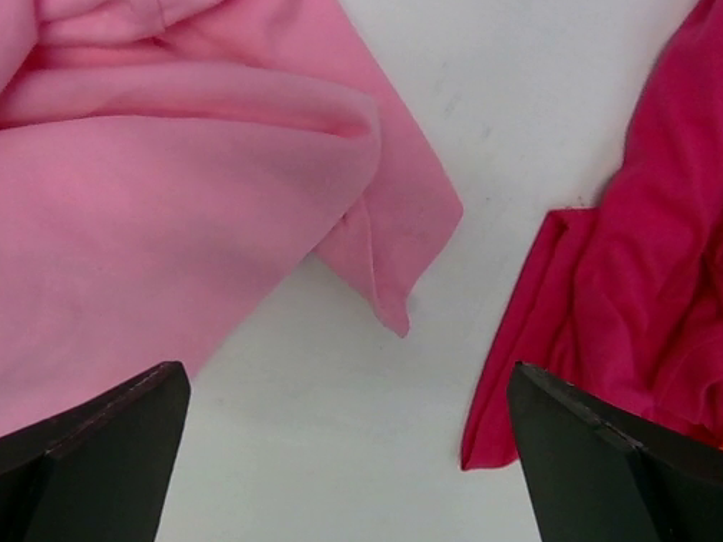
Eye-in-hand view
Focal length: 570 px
**Estimate depth: the surface at (195, 456).**
around 0.269 m

**Please tell me the depth of the surface at (421, 436) as seen from the camera.**
around 0.303 m

**How far apart are the surface at (195, 456) and the surface at (421, 436) in real space, point to point?**
around 0.118 m

